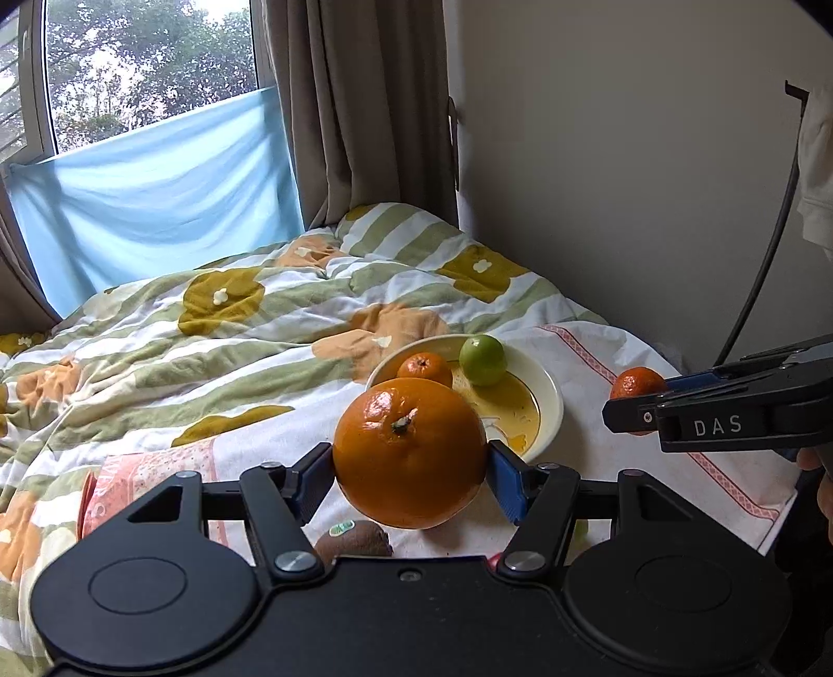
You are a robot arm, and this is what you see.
1. Give me the width of the large round orange at [409, 442], please. (Unit: inches) Number only.
2.2
2. closer one? the bowl / the large round orange at [409, 442]
large round orange
3. Estimate how far the large round orange at [409, 442] lies from the bowl at [487, 400] in the physical scene. (Unit: inches) Number only.
11.9
